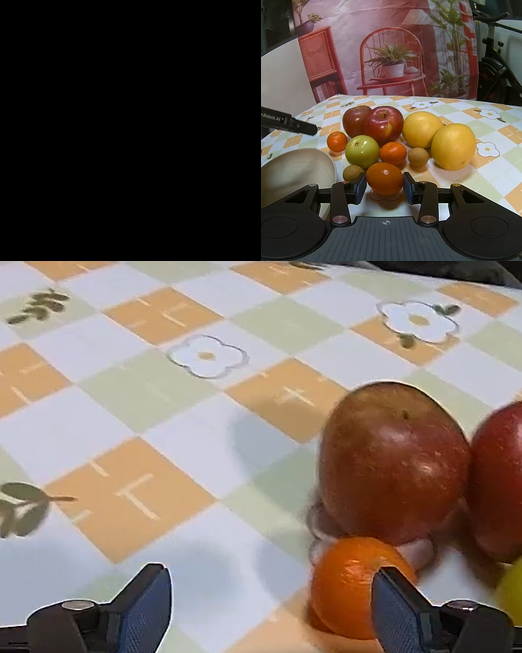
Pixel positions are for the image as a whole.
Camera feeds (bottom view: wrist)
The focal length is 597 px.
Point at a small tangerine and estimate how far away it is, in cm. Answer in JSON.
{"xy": [348, 593], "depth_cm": 19.5}
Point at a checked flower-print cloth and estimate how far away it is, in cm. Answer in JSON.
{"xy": [1, 394], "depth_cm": 28.7}
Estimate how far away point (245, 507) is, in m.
0.25
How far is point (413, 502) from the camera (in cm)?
21.4
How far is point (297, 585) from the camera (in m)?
0.22
